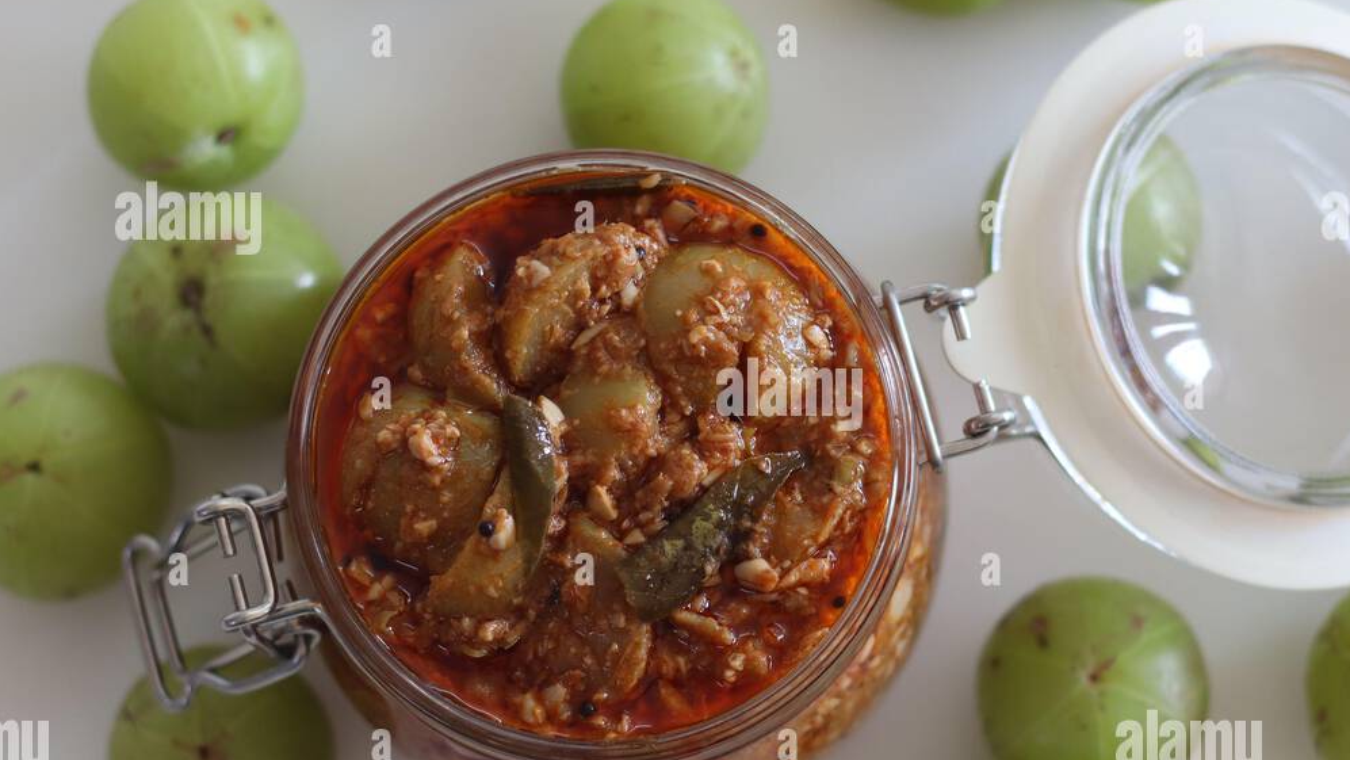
Give your best guess for how wide the metal clasp on jar at pixel (x=249, y=613) is.
roughly 32 mm
How wide should I open the fingers to get around the jar rim at pixel (x=635, y=747)?
roughly 89 mm
How far back from the lens is the jar rim at pixel (x=635, y=747)?
roughly 305 mm
From the camera, how far is the glass jar at pixel (x=1064, y=351)?
roughly 339 mm
